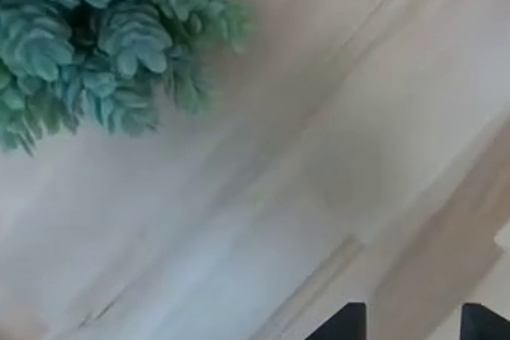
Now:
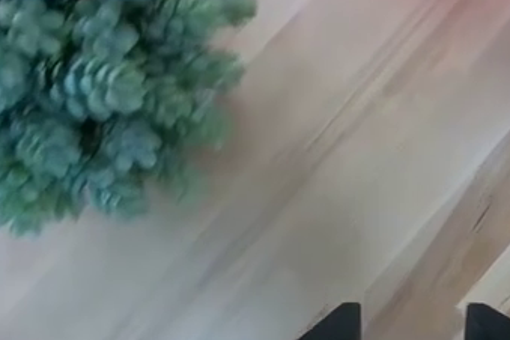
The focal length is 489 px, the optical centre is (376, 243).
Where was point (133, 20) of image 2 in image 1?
out of view
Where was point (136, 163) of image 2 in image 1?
[142, 65]
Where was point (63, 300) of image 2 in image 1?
[65, 218]
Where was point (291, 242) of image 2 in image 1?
[315, 163]
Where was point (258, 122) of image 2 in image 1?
[278, 19]
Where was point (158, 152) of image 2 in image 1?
[168, 54]
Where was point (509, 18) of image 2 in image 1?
out of view
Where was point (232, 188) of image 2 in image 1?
[249, 98]
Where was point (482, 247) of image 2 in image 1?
out of view
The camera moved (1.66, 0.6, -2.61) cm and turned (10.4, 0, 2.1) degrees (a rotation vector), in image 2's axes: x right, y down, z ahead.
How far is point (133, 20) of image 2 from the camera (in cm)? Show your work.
Same point in image 1: out of view, so can't triangulate
Estimated depth ≈ 16.4 cm
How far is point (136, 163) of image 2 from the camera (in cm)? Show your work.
Same point in image 1: (142, 65)
Lens distortion: small
Corrected for the turn = (142, 65) rotated by (-10.4, 0, -2.1) degrees = (148, 168)
Shift in x = 148 - 136 = 12 px
Pixels from centre = 148 - 376 = -228 px
Depth = (focal length × move right - pixels from centre × move ahead) / shift = (489 × 1.66 - (-228) × (-2.61)) / 12 = (811.74 - 595.08) / 12 = 216.66 / 12 = 18.1 cm
